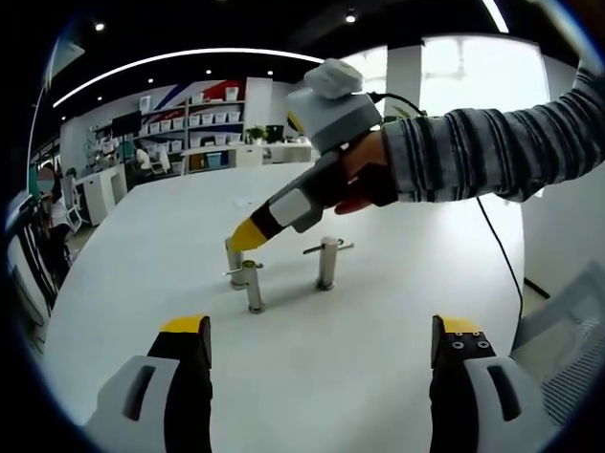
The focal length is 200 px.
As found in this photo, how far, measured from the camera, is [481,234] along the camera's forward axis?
406 millimetres

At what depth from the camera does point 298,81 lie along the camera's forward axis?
479.1 centimetres

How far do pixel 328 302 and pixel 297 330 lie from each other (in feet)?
0.178

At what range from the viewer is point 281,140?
3652 millimetres

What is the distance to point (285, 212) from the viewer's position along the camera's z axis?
0.556 ft

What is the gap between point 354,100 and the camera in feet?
0.448

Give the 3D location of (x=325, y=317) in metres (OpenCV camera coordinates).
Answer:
(0.024, 0.099, 0.202)

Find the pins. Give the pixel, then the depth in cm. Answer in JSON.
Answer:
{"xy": [255, 289], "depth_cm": 19.3}

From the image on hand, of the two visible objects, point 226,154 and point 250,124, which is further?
point 250,124

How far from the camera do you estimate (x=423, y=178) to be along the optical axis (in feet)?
0.446

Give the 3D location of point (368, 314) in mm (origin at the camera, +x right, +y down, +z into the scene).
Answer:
(73, 100, 205)

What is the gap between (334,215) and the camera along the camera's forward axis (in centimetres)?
46.2

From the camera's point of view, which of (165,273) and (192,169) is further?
(192,169)

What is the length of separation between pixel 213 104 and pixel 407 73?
4.426 metres

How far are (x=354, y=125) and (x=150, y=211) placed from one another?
1.877ft

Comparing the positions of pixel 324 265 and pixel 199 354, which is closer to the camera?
pixel 199 354

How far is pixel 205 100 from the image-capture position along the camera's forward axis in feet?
13.119

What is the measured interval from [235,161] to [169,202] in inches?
98.73
